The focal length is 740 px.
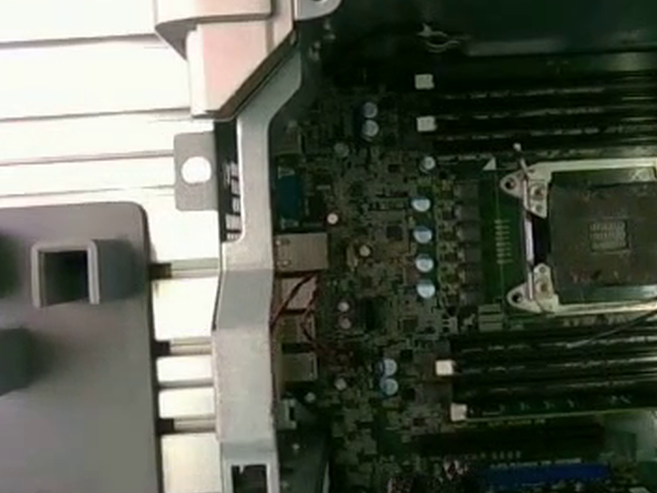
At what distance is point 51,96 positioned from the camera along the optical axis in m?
0.389

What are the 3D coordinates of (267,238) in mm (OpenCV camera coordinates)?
(-18, -3, 228)

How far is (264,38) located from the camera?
0.707 feet

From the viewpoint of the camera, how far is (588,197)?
13.94 inches

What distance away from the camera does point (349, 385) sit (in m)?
0.362

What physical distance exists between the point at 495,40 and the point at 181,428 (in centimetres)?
24.8

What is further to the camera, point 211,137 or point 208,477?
point 208,477

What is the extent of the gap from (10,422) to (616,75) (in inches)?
13.77

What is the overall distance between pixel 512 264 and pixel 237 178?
0.176m

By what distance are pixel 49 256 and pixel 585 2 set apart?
10.08 inches

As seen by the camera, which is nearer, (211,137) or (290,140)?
(211,137)

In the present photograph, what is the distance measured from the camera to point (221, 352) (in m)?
0.214

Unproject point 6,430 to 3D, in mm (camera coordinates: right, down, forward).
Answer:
(-162, 92, 386)

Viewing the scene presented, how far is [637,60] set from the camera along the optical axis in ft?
1.160

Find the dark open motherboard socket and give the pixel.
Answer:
(598, 234)

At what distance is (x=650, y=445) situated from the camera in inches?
14.01

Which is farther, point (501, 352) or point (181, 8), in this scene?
point (501, 352)

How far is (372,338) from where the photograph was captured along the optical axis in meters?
0.362
